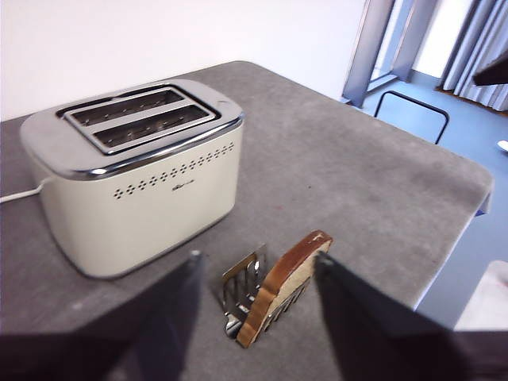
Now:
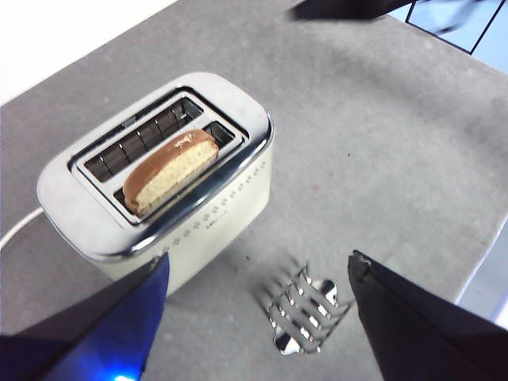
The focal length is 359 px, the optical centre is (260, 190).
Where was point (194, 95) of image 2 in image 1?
[177, 90]
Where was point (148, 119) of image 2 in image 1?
[135, 97]
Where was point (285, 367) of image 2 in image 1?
[234, 355]
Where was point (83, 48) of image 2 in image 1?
[82, 92]
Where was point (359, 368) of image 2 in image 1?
[316, 361]
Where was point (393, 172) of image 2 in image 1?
[349, 202]
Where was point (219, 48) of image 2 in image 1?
hidden
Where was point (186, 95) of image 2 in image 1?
[170, 89]
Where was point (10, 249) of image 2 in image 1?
out of view
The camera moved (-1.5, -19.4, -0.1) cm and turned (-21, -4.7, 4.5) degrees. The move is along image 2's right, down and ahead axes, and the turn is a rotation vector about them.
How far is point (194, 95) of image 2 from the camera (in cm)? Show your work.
In image 1: (177, 90)
Lens distortion: small
With the camera's turn undone = (177, 90) rotated by (21, 4.7, -4.5) degrees = (180, -65)
Shift in y = -65 - 95 = -160 px
Pixels from centre = -65 - 190 = -255 px
Depth = (focal length * move down - pixels from centre * move ahead) / shift = (359 * (-19.4) - (-255) * (-0.1)) / (-160) = (-6964.6 - 25.5) / (-160) = -6990.1 / (-160) = 43.7 cm
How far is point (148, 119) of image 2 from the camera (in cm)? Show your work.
In image 1: (135, 97)
Lens distortion: small
With the camera's turn undone = (135, 97) rotated by (21, 4.7, -4.5) degrees = (135, -49)
Shift in y = -49 - 119 = -168 px
Pixels from centre = -49 - 190 = -239 px
Depth = (focal length * move down - pixels from centre * move ahead) / shift = (359 * (-19.4) - (-239) * (-0.1)) / (-168) = (-6964.6 - 23.9) / (-168) = -6988.5 / (-168) = 41.6 cm
